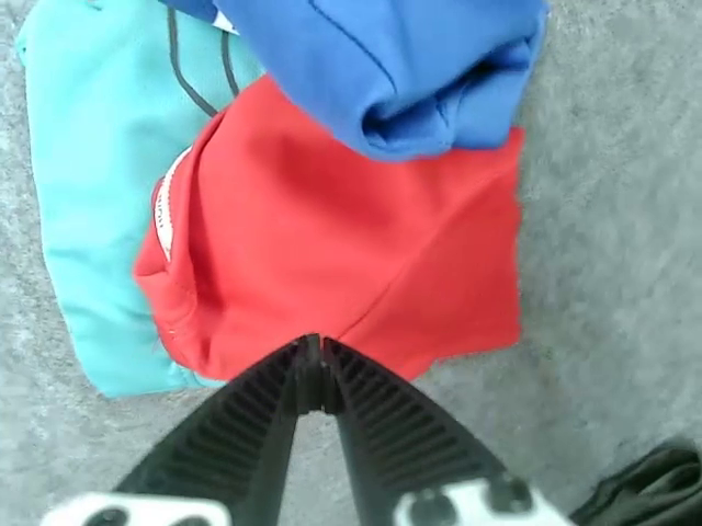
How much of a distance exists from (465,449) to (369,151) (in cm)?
7.1

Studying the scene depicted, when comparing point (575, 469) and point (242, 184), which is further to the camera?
point (575, 469)

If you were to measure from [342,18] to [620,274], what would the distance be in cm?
20.4

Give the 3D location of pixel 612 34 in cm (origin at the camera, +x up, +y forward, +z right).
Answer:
(11.0, 23.7, 12.6)

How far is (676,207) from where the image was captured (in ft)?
0.830

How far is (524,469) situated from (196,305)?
0.662 feet

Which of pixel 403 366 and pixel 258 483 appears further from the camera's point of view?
pixel 403 366

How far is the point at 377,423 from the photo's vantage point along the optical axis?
0.313 ft

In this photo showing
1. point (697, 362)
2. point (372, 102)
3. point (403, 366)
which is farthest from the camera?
point (697, 362)

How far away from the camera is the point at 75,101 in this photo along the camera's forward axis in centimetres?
17.7

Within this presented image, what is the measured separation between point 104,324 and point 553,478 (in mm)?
237

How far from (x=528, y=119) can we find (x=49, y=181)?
20.7 cm

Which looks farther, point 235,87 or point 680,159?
point 680,159

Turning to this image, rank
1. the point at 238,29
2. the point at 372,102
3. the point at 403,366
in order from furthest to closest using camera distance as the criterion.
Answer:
the point at 403,366 > the point at 238,29 > the point at 372,102

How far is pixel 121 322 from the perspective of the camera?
20.0 cm

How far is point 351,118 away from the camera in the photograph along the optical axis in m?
0.112

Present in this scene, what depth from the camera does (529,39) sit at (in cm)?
17.0

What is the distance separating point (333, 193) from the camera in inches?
6.54

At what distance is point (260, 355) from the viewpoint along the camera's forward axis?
6.79 inches

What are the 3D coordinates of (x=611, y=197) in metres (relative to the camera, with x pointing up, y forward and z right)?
(0.033, 0.248, 0.131)

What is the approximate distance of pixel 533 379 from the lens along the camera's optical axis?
0.845 ft

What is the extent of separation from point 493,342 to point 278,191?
0.142 metres

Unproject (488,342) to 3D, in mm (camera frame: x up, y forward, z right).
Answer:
(-39, 245, 69)
